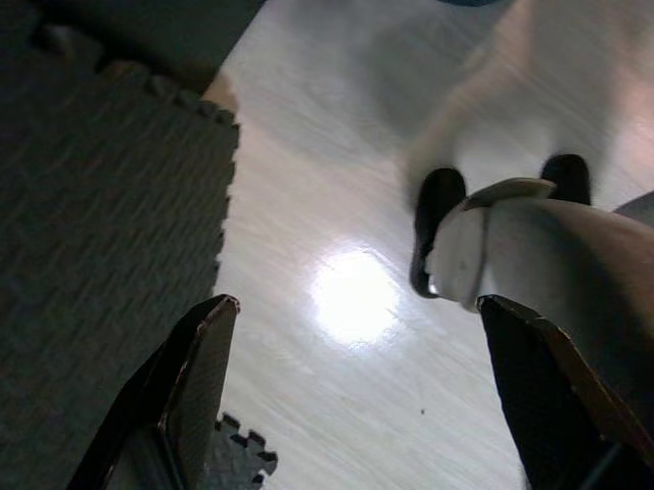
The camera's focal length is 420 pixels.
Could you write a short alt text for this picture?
A downward view past two dark gripper jaws, showing a shiny pale floor, dark interlocking foam matting and a person's dark shoes.
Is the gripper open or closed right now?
It's open.
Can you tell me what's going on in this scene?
The camera looks down at a glossy, light-coloured floor with a bright light reflected in it. Dark textured matting with jigsaw-style edges covers the left side, and someone in dark shoes stands on the right. Two dark gripper jaws reach in from the bottom of the view.
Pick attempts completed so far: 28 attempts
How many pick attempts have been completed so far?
So far, 28 pick attempts have been completed.
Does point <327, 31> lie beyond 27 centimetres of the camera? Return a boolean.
True
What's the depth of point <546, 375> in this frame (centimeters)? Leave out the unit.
8.0
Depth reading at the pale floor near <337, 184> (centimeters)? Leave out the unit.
61.8
